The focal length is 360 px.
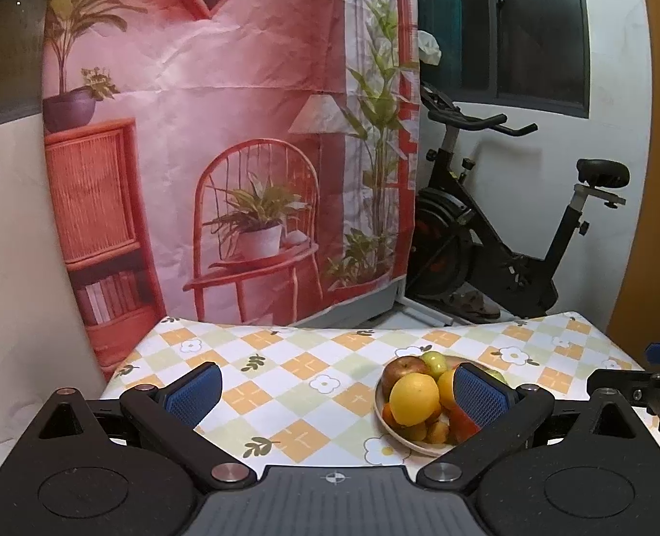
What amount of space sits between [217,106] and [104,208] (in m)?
0.36

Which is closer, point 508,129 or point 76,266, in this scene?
point 76,266

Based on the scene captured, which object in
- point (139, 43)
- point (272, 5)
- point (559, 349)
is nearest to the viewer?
point (559, 349)

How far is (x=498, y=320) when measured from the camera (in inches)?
60.93

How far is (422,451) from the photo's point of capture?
0.36 meters

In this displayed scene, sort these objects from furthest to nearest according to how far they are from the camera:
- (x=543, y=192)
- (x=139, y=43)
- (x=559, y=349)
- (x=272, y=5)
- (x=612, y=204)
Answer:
(x=543, y=192)
(x=612, y=204)
(x=272, y=5)
(x=139, y=43)
(x=559, y=349)

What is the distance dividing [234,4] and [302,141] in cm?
45.2

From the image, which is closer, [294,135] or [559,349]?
[559,349]

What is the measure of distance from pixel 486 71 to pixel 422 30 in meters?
0.51

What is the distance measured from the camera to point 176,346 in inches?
22.98

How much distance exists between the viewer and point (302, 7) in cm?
83.9

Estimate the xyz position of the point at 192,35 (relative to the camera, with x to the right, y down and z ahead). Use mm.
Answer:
(-327, -554, 681)

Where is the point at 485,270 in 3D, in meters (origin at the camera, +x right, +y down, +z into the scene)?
(0.643, 0.005, 1.402)

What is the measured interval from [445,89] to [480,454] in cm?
199.4

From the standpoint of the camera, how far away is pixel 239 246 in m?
0.97

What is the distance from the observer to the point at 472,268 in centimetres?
145.9

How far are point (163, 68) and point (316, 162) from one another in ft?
1.76

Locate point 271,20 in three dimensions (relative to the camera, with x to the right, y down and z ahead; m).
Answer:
(-0.158, -0.669, 0.798)

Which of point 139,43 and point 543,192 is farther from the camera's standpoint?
point 543,192

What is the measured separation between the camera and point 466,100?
5.229 ft

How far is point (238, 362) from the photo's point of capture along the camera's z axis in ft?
1.81

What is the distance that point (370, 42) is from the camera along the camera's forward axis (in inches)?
41.26

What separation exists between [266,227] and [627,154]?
1402 millimetres
